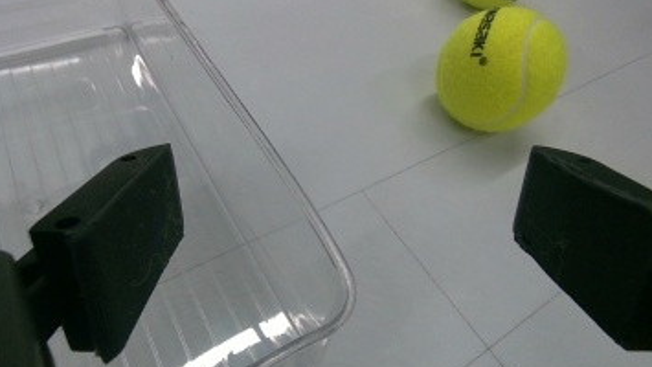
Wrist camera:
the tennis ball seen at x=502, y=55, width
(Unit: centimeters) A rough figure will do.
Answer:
6 centimeters
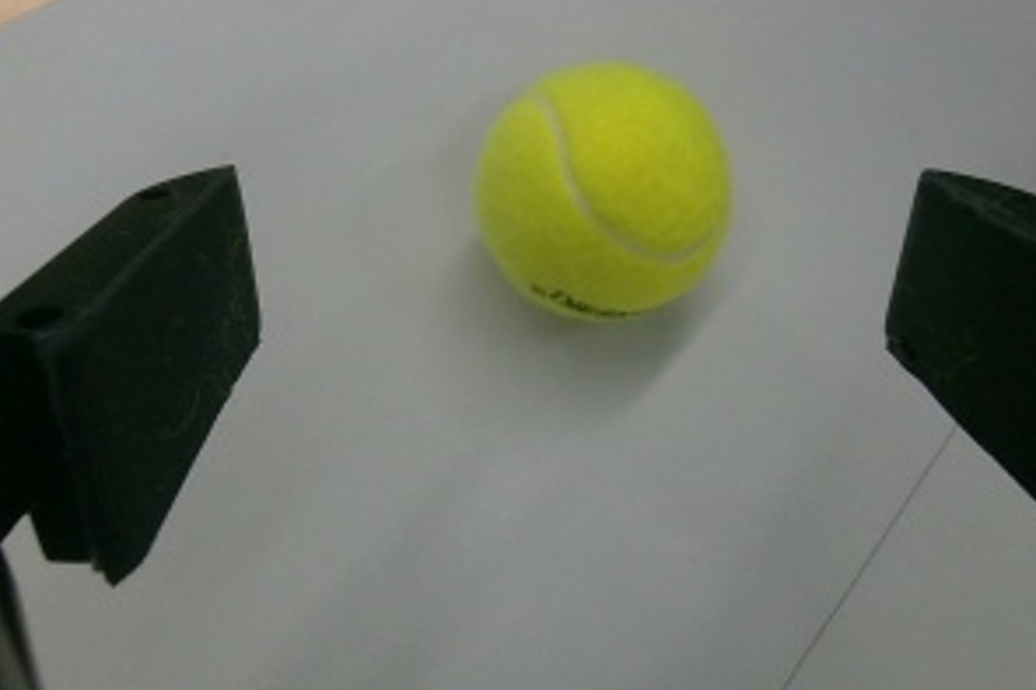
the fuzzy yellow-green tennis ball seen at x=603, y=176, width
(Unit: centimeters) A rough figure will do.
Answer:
6 centimeters
